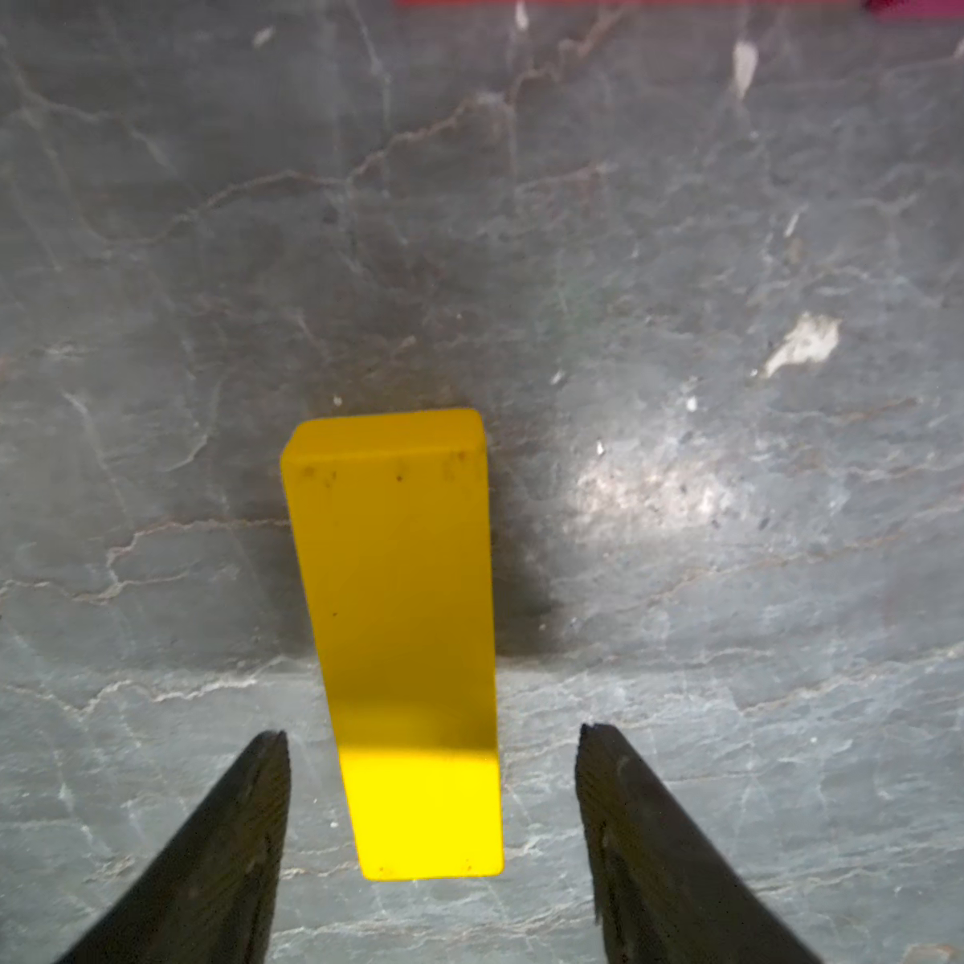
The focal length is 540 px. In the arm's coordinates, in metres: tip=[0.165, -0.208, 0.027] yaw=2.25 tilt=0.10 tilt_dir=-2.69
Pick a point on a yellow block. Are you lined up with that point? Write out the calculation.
Yellow block: pixel (384, 476)
Spot straight below the gripper: (434, 768)
Error right in the image ≈ -0.006 m
Error up in the image ≈ 0.053 m
Image right, in the arm's axes = (cos(yaw), sin(yaw)) = (cos(2.25), sin(2.25)) = (-0.628, 0.778)
Image up, in the arm's axes = (-sin(yaw), cos(yaw)) = (-0.778, -0.628)
Move = error right × image right + error up × image up = -0.006 × (-0.628, 0.778) + 0.053 × (-0.778, -0.628) = (-0.037, -0.038) m
Goal = tip + move = (0.165, -0.208) + (-0.037, -0.038) = (0.128, -0.246) m
Distance to move = √((-0.037)² + (-0.038)²) = 0.053 m
Lined up (within 0.02 m)? 0.053 ≥ 0.02, so no
